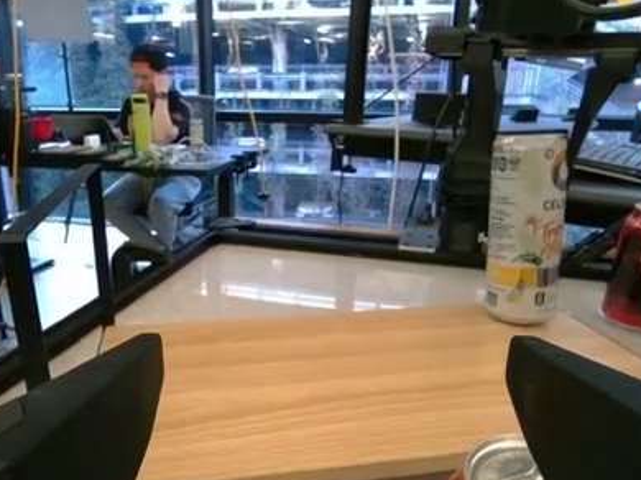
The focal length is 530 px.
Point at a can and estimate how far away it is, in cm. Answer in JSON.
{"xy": [521, 227], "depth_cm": 40.9}
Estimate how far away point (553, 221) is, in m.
0.403
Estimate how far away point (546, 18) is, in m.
0.359
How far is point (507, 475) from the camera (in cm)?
16.7
